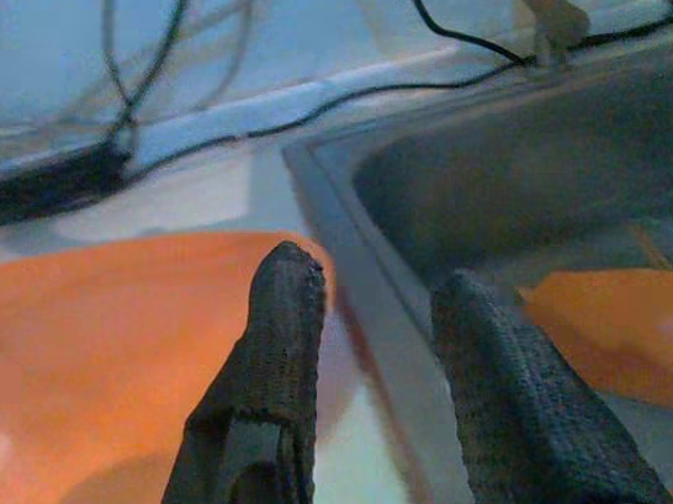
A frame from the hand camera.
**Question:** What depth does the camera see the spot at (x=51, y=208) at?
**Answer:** approx. 411 mm

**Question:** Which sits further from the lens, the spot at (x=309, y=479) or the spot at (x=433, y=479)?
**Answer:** the spot at (x=433, y=479)

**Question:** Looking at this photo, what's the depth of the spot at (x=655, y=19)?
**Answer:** approx. 524 mm

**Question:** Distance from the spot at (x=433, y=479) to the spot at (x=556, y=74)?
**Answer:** approx. 438 mm

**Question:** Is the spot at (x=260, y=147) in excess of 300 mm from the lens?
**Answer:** yes

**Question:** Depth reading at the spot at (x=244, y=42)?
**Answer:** approx. 456 mm

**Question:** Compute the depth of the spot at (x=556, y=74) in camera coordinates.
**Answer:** approx. 458 mm

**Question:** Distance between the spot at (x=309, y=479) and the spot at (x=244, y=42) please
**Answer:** approx. 453 mm

